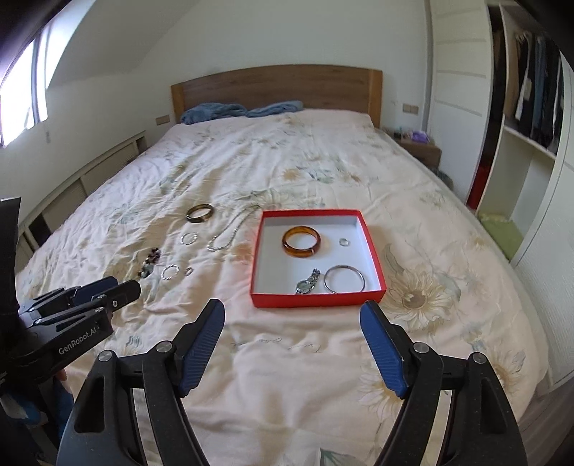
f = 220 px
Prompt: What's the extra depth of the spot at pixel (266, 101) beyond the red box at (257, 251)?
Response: 117.0 cm

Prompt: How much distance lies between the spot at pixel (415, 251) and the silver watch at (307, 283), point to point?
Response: 23.1 cm

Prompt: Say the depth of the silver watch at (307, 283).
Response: 36.3 cm

